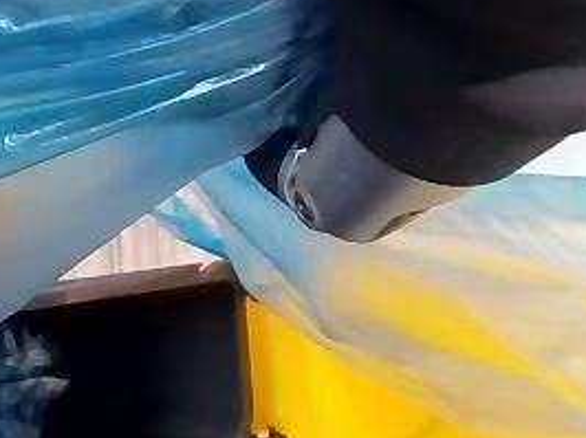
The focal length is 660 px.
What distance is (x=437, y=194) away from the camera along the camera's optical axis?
0.297 ft

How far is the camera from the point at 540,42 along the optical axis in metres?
0.06

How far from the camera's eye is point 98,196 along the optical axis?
3.79 inches

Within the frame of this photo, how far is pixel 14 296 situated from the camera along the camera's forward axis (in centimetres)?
10.6

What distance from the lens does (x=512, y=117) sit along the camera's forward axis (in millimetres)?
74

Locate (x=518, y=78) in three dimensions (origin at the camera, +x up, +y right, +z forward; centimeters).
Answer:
(1.5, 2.4, 6.9)

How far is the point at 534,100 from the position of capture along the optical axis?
0.234 ft

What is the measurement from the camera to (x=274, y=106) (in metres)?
0.09

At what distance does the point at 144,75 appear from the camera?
8.3 centimetres

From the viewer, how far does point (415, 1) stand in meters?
0.07
